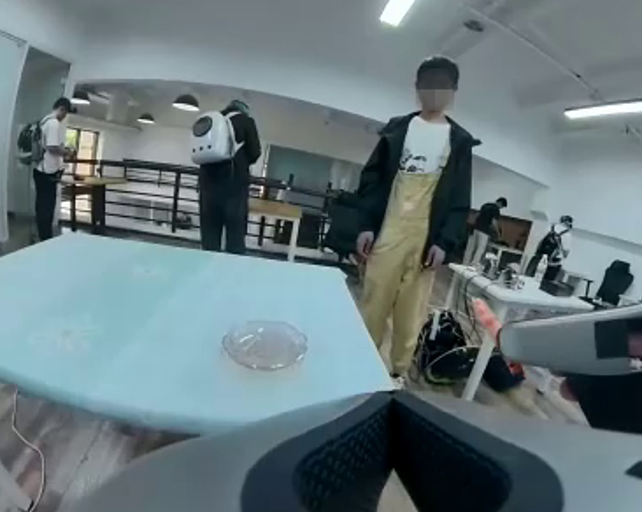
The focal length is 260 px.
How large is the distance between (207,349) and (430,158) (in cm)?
108.2

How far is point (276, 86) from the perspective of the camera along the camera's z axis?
3.05m

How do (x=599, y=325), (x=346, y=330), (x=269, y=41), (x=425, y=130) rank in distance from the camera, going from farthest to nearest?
(x=269, y=41) > (x=425, y=130) > (x=346, y=330) > (x=599, y=325)

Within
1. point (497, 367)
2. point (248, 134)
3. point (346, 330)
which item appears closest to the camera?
point (346, 330)

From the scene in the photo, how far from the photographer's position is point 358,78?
3.03 m

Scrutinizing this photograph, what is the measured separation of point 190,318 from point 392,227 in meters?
0.87

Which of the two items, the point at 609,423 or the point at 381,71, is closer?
the point at 609,423

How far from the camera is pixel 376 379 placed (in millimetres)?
476

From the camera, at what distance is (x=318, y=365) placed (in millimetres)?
502

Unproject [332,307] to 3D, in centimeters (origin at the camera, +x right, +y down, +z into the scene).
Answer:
(3.0, 15.0, 76.3)

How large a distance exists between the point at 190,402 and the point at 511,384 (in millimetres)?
1934

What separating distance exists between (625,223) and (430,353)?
363.3 centimetres

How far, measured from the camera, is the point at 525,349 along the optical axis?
0.11 metres

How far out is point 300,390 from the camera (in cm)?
42.9

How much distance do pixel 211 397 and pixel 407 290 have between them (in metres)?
0.98

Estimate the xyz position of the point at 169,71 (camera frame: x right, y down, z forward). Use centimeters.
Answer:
(-197.6, -225.5, 285.3)

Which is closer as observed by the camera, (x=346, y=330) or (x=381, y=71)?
(x=346, y=330)

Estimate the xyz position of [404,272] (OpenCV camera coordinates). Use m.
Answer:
(0.380, 0.076, 1.172)

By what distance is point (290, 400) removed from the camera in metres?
0.40

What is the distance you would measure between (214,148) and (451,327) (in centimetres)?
209.2

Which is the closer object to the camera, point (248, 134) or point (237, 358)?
point (237, 358)

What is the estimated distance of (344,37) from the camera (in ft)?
9.25

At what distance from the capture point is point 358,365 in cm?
51.5
